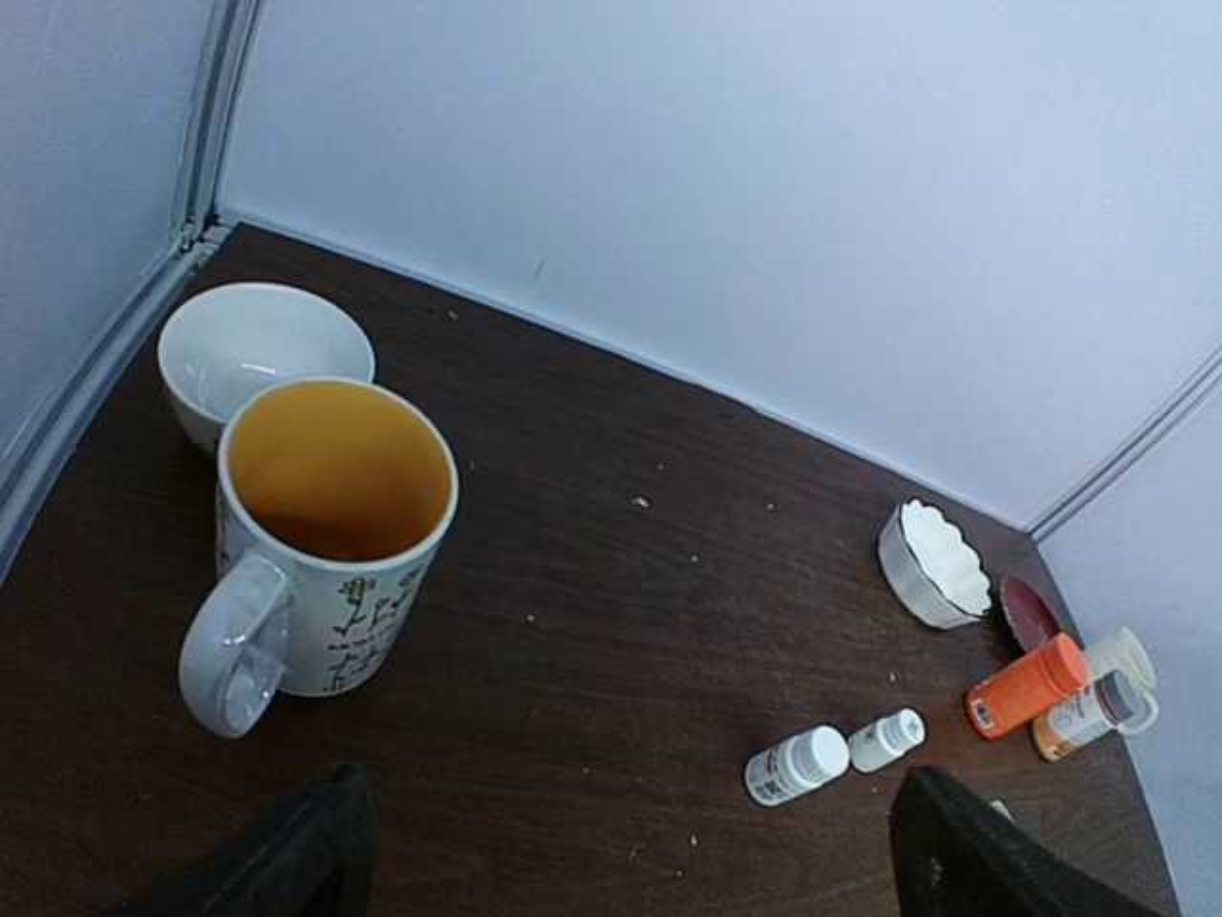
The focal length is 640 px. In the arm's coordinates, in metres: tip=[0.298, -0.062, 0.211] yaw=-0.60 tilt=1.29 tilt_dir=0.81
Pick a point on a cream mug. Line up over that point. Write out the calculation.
Cream mug: at (337, 478)
Spot straight below the gripper: below the image
Gap right in the image ≈ -0.078 m
Gap up in the image ≈ 0.153 m
Image right, in the arm's axes = (cos(yaw), sin(yaw)) = (cos(-0.60), sin(-0.60)) = (0.825, -0.565)
Image up, in the arm's axes = (-sin(yaw), cos(yaw)) = (0.565, 0.825)
Move = gap right × image right + gap up × image up = -0.078 × (0.825, -0.565) + 0.153 × (0.565, 0.825) = (0.022, 0.170) m
New position = tip + move = (0.298, -0.062) + (0.022, 0.170) = (0.320, 0.108) m
Length of the move = √(0.022² + 0.170²) = 0.171 m
Lined up to begin with (within 0.02 m)? 0.171 ≥ 0.02, so no
